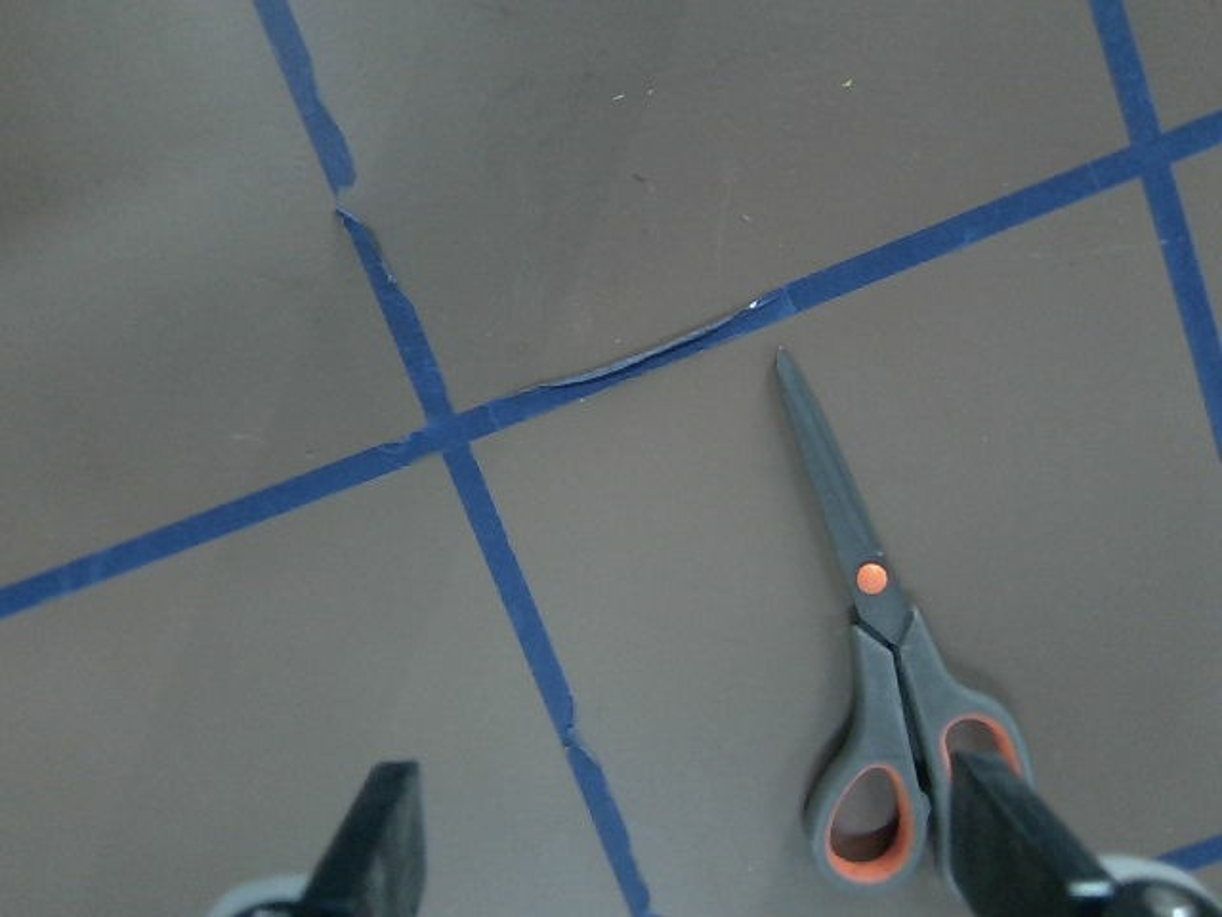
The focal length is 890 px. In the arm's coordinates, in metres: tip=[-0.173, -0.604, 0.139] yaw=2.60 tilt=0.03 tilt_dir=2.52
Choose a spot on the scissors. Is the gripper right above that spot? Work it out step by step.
Scissors: at (909, 707)
Spot straight below the gripper: (643, 589)
Offset right in the picture ≈ 0.088 m
Offset up in the picture ≈ -0.042 m
Picture right, in the arm's axes = (cos(yaw), sin(yaw)) = (cos(2.60), sin(2.60)) = (-0.857, 0.516)
Picture up, in the arm's axes = (-sin(yaw), cos(yaw)) = (-0.516, -0.857)
Move = offset right × picture right + offset up × picture up = 0.088 × (-0.857, 0.516) + (-0.042) × (-0.516, -0.857) = (-0.054, 0.081) m
New position = tip + move = (-0.173, -0.604) + (-0.054, 0.081) = (-0.227, -0.523) m
Distance to move = √((-0.054)² + 0.081²) = 0.097 m
Lined up (within 0.02 m)? 0.097 ≥ 0.02, so no
